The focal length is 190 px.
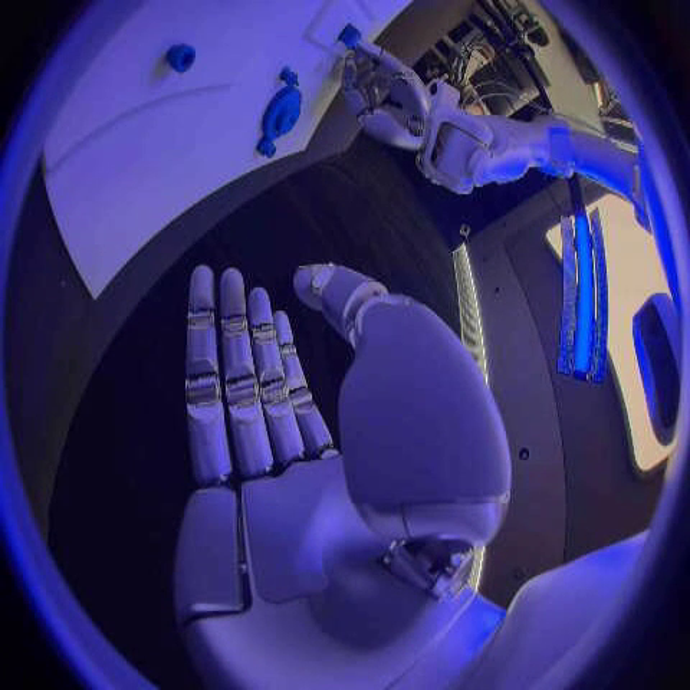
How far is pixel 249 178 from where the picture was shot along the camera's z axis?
0.233 m

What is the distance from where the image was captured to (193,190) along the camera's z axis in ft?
0.459
